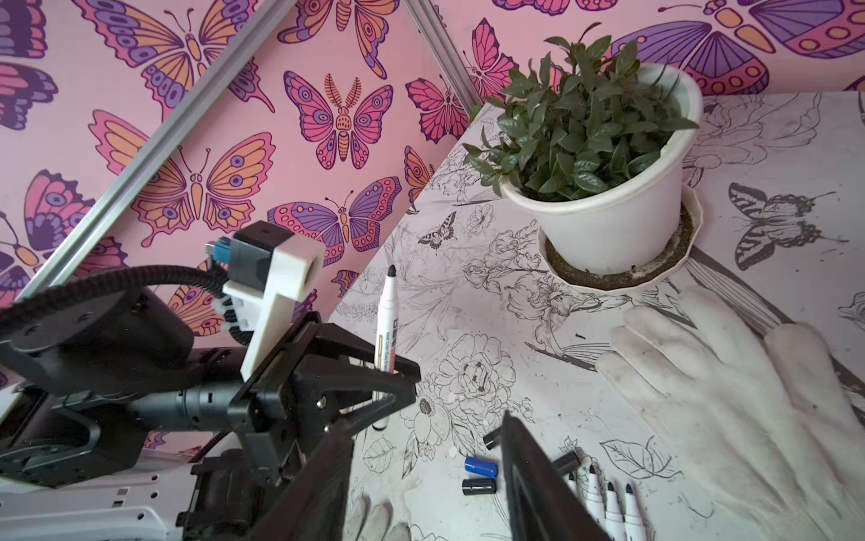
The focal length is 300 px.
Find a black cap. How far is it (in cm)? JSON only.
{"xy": [475, 487], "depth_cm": 31.7}
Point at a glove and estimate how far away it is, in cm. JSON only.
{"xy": [704, 387], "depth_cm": 25.4}
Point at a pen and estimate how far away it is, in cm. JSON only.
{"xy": [389, 303], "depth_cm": 19.3}
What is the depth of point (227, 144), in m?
0.530
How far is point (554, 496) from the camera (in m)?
0.065
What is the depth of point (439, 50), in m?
0.645
